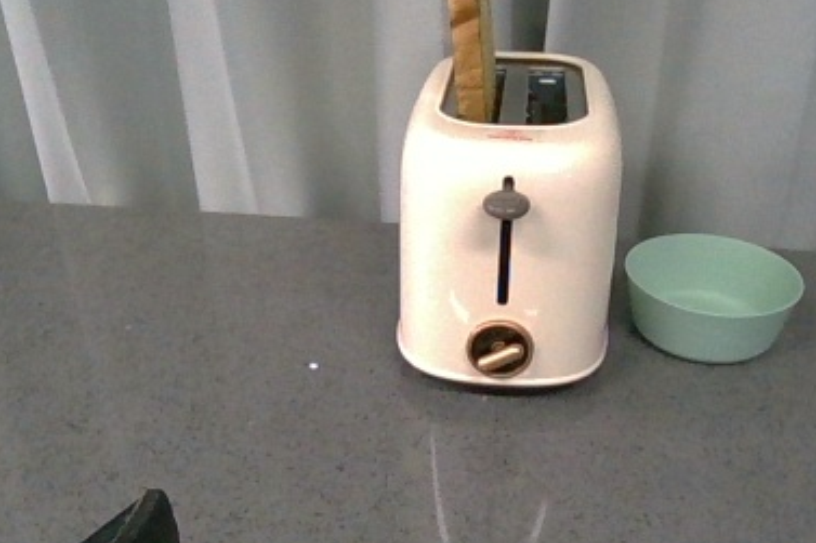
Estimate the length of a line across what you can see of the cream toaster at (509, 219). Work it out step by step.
Actual size ≈ 12.1 cm
Endpoints: (401, 215), (615, 223)
Size in pixels = sqrt((615 - 401)^2 + (223 - 215)^2) = 214 px
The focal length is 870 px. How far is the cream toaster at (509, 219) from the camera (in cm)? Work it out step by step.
Distance = focal length * actual size / size in pixels = 870 * 12.1 / 214 = 49.2 cm
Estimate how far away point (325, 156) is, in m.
0.776
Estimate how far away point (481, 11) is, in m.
0.507
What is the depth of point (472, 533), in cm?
44.1
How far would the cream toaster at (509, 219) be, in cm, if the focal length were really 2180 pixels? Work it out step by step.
Distance = focal length * actual size / size in pixels = 2180 * 12.1 / 214 = 123.3 cm
